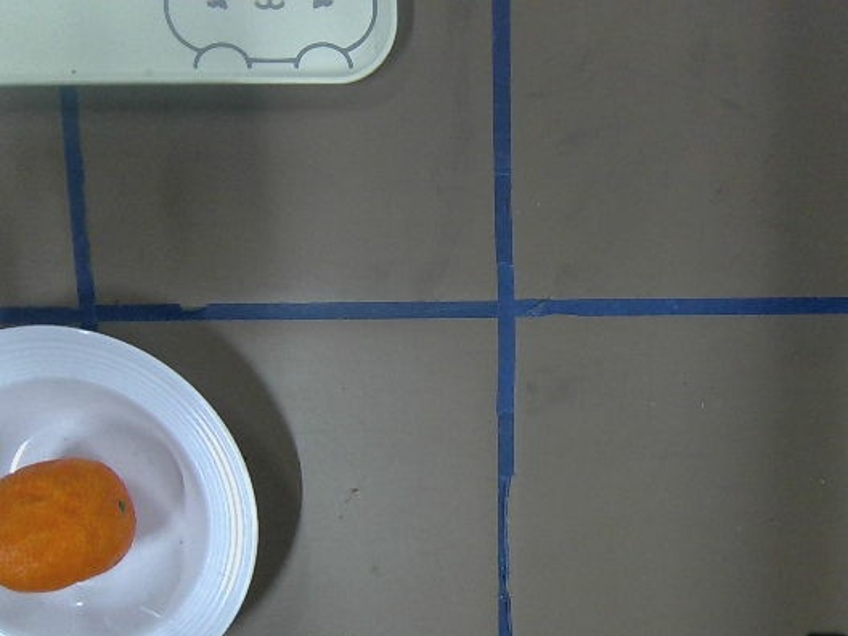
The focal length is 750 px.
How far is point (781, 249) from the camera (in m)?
0.44
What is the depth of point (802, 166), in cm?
43.3
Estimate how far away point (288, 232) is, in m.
0.43
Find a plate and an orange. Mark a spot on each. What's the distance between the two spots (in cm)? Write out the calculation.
Plate: at (84, 394), depth: about 42.6 cm
Orange: at (66, 509), depth: about 39.7 cm
Offset across the image: about 6.2 cm
Depth offset = 42.6 - 39.7 = 2.9 cm
Distance = sqrt(offset across the image^2 + depth offset^2) = sqrt(6.2^2 + 2.9^2) = 6.8 cm
